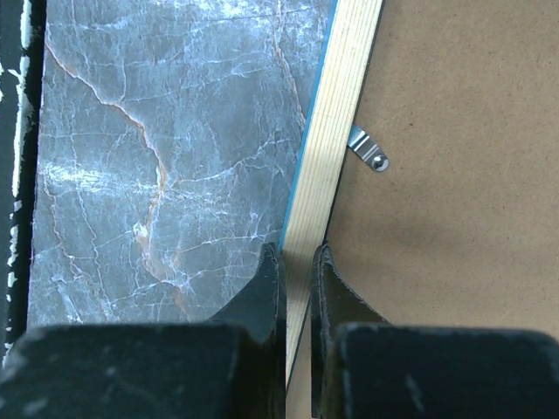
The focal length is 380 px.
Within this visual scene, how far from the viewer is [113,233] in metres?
0.161

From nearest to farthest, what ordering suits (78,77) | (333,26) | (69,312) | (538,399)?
(538,399) < (333,26) < (78,77) < (69,312)

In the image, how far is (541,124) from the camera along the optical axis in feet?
0.457

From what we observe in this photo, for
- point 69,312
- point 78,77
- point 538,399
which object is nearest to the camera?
point 538,399

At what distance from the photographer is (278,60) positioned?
14.4cm

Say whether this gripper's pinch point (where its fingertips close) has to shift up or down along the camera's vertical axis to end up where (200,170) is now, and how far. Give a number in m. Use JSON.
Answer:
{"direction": "up", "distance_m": 0.033}

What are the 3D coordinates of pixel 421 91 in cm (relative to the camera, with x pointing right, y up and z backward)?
(5.3, 4.4, -13.7)

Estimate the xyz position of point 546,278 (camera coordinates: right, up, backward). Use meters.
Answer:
(0.116, -0.030, -0.155)

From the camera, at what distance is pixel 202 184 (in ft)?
0.511

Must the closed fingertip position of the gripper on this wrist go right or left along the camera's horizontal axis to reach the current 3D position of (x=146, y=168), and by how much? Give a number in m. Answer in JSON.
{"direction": "left", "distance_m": 0.061}

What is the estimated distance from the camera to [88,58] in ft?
0.473

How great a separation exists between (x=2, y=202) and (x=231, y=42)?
0.364 feet

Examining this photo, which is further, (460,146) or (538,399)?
(460,146)

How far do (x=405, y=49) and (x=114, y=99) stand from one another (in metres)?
0.110

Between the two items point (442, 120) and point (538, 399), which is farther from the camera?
point (442, 120)

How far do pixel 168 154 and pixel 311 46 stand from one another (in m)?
0.070

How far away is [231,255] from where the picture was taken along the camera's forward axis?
16.3 cm

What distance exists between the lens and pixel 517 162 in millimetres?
143

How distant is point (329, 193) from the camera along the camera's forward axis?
0.451 ft

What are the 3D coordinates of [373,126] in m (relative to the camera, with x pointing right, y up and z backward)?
(0.036, 0.031, -0.141)

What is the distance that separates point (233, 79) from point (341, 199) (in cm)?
6.2

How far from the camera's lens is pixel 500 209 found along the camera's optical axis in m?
0.147

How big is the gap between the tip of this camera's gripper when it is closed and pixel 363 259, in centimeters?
2.7

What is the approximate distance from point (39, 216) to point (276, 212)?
0.096 meters

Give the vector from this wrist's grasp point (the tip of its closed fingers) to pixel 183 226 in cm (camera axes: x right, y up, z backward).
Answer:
(-4.8, 1.0, -1.1)

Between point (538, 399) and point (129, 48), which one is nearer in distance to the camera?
point (538, 399)

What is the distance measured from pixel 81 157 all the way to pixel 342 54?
10.7cm
